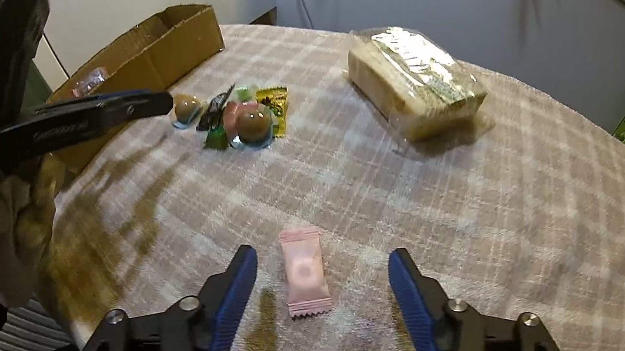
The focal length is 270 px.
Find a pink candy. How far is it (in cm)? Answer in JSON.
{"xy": [305, 279], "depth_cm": 13.5}
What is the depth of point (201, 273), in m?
0.147
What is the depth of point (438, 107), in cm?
16.6
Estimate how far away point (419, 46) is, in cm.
20.3
